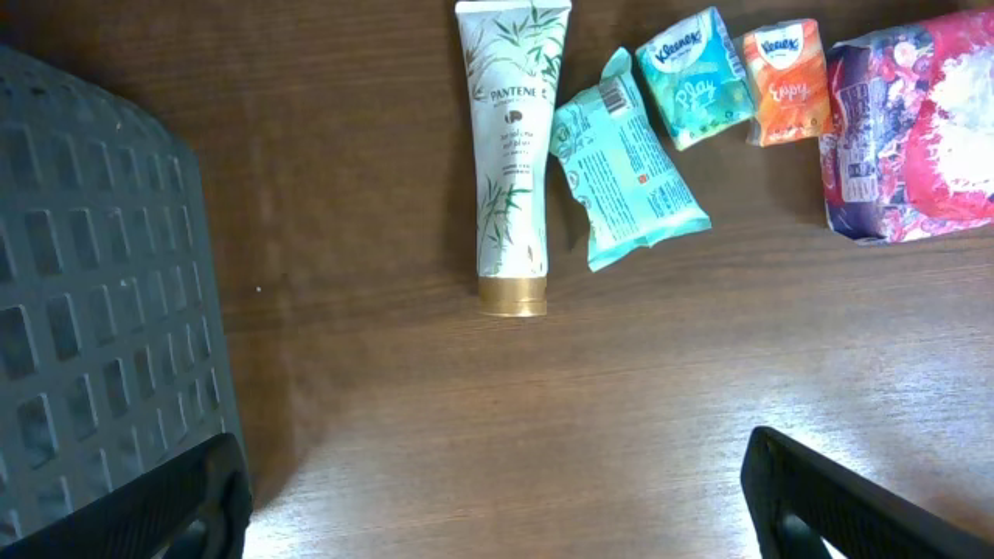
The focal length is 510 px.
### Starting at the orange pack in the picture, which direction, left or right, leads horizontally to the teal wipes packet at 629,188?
Left

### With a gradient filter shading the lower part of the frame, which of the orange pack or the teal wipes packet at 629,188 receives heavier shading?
The teal wipes packet

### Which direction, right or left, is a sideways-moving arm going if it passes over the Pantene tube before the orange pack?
Right

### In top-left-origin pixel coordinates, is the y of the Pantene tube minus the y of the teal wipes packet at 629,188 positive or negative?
Negative

